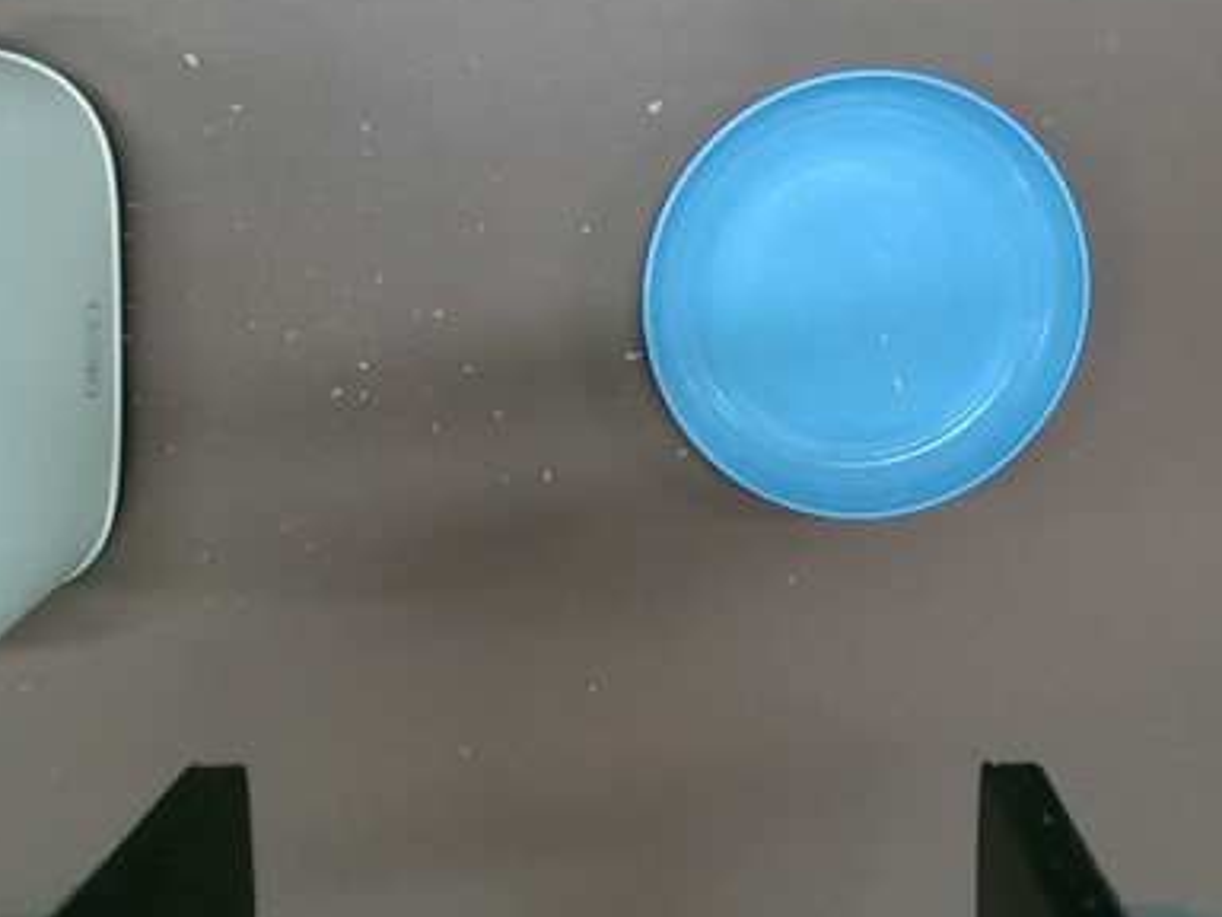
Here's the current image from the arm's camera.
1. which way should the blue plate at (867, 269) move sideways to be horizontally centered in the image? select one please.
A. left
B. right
A
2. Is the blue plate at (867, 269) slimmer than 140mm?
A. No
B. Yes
A
